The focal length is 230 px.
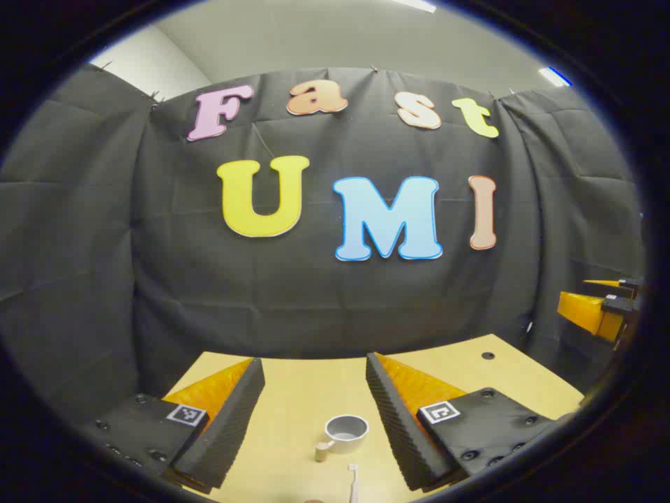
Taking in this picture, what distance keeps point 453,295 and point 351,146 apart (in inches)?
33.85

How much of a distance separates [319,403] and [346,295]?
46.4 cm

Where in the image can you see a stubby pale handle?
[322, 453]

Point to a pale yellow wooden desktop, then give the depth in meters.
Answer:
[308,390], 0.561 meters

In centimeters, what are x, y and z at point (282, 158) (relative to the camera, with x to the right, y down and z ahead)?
(-21.0, -44.2, 83.5)

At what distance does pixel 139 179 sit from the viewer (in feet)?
2.563

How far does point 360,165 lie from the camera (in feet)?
2.808

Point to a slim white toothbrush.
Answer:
[354,484]

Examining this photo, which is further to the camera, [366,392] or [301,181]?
[301,181]

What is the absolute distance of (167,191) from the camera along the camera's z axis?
2.615ft

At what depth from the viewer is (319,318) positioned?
83.2 cm

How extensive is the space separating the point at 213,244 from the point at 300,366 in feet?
2.121

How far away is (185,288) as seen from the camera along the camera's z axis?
2.600 ft

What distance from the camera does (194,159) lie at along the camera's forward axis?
81.1cm

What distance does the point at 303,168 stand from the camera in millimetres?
840

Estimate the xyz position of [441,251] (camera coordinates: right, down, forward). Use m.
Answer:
(0.455, -0.002, 0.867)

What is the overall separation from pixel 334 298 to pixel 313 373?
1.089 ft

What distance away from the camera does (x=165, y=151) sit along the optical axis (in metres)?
0.798

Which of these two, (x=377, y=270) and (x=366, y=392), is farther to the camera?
(x=377, y=270)
